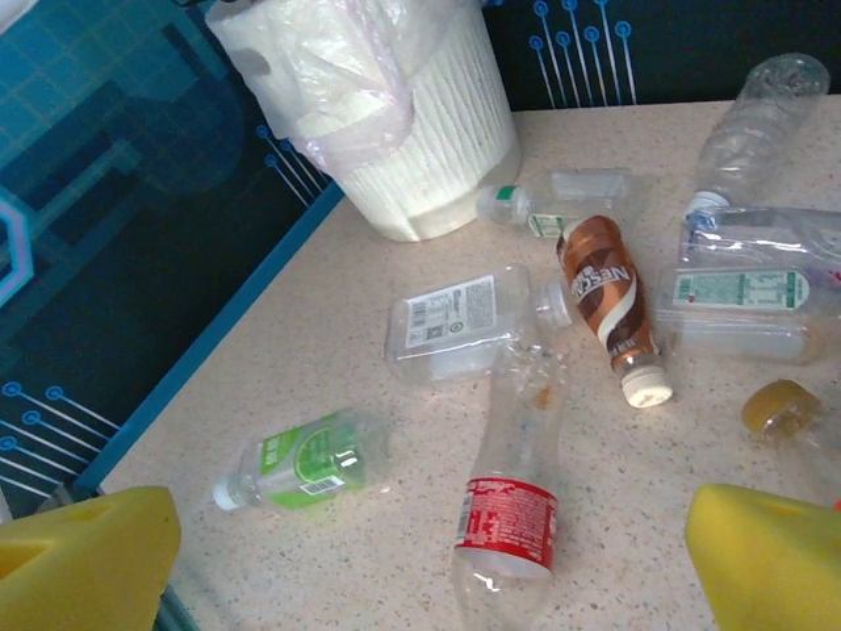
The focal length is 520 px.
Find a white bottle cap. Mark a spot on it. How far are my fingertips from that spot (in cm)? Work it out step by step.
Where the fingertips would meet: pixel (430, 511), depth ≈ 9.3 cm
White bottle cap: pixel (647, 388), depth ≈ 36.0 cm
Forward = object depth − fingertip depth = 36.0 − 9.3 = 26.7 cm
Right of the fingertips ≈ 15.6 cm
Down from the fingertips ≈ 1.3 cm
Straight-line distance = √(forward² + right² + down²) = √(26.7² + 15.6² + 1.3²) = 31.0 cm
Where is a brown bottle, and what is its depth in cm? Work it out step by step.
Pixel: (606, 285)
Opposite edges: (578, 222), (654, 404)
Size in pixels = √((654 − 578)² + (404 − 222)²) = 197 px
True size ≈ 16.1 cm
Distance = focal length × true size / size in pixels = 520 × 16.1 / 197 = 42.5 cm
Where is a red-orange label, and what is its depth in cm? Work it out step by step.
Pixel: (506, 513)
Opposite edges: (463, 508), (555, 530)
Size in pixels = √((555 − 463)² + (530 − 508)²) = 95 px
True size ≈ 5.9 cm
Distance = focal length × true size / size in pixels = 520 × 5.9 / 95 = 32.3 cm
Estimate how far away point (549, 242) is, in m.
0.53
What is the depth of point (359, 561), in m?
0.41
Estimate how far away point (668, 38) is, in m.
0.54
